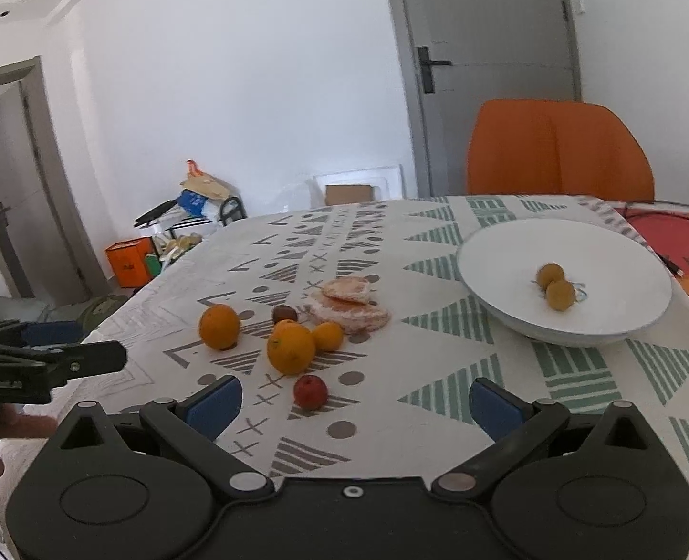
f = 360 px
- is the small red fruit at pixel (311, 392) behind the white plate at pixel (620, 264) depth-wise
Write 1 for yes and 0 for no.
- 0
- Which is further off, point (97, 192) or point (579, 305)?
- point (97, 192)
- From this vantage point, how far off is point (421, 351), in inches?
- 10.4 inches
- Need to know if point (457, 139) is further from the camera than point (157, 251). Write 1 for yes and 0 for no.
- 0
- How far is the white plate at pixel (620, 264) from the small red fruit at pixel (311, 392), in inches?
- 12.1 inches
